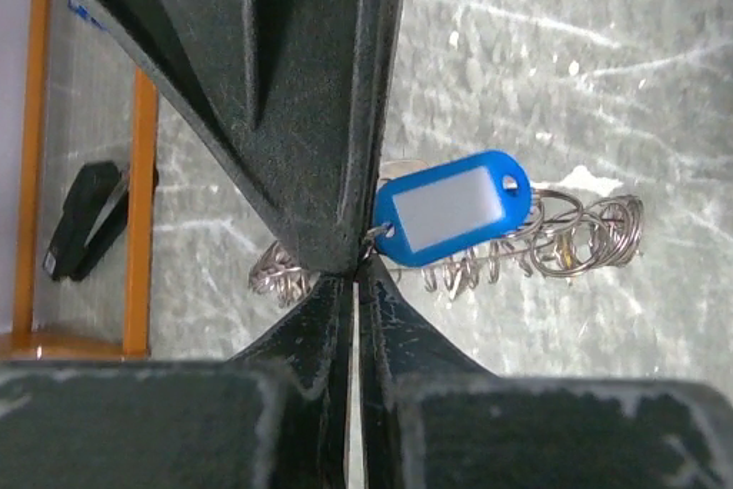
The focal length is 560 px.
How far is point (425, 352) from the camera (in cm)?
8.3
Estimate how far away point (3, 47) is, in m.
0.606
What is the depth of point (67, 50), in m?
0.624
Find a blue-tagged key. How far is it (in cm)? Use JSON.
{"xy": [439, 210], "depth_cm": 13.8}
